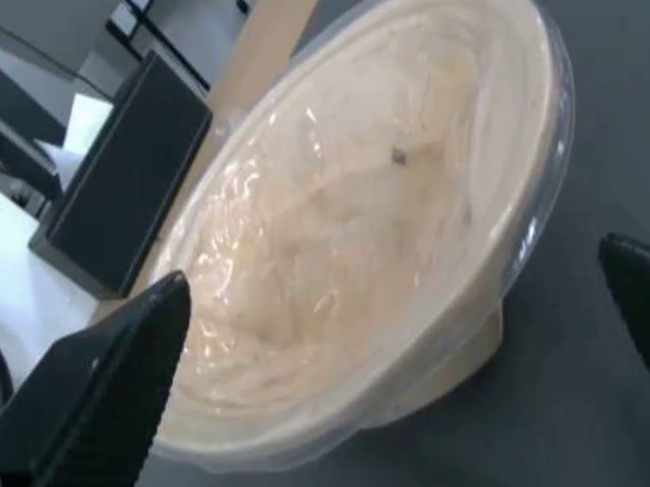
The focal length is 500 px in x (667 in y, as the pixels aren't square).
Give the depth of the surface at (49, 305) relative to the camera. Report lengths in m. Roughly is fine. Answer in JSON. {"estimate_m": 0.61}
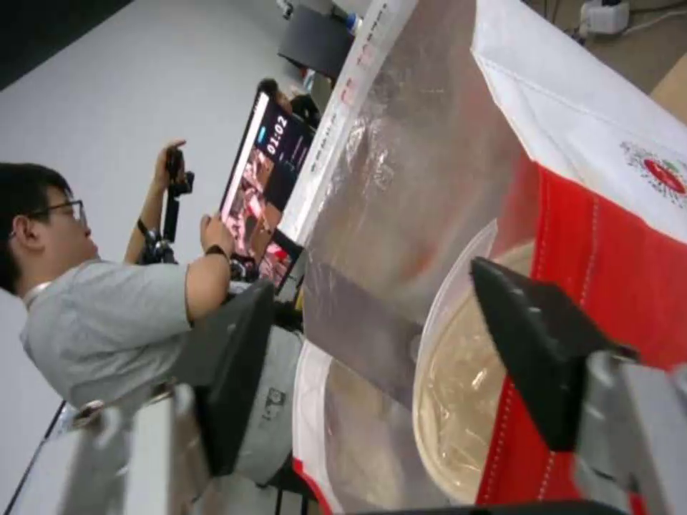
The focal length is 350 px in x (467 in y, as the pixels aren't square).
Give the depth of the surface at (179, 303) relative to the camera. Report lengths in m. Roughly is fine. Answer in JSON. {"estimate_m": 0.72}
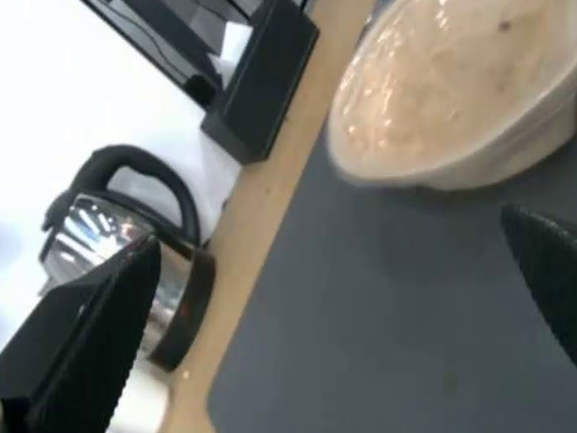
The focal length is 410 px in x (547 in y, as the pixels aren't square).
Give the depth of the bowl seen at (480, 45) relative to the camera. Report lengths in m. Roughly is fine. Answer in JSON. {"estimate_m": 0.27}
